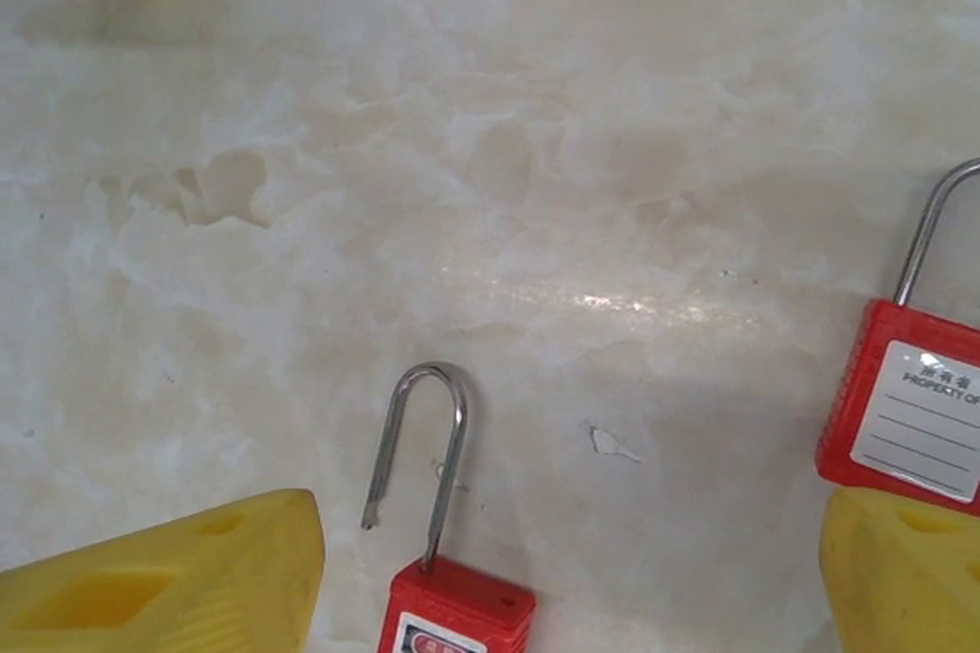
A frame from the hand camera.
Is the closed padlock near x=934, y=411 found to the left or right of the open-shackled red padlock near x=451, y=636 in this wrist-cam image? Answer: right
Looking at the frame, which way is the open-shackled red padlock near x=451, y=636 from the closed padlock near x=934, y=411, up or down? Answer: down
